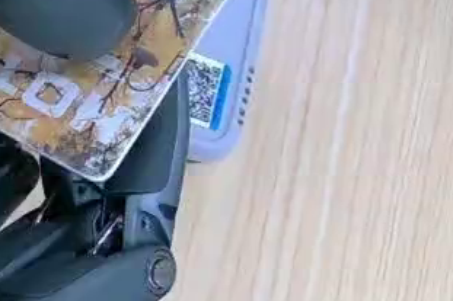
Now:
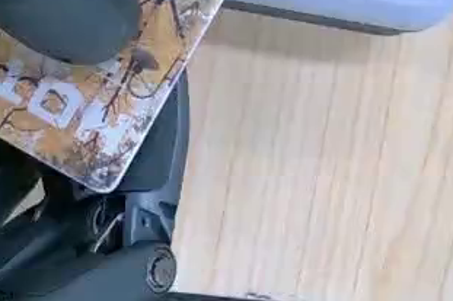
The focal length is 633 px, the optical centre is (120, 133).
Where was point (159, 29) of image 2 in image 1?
moved
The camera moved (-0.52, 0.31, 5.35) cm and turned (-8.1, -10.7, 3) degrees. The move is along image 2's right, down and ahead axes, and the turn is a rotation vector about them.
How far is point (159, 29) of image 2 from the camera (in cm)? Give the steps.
Same point in image 1: it moved, so can't triangulate
Depth by eye ≈ 12.1 cm
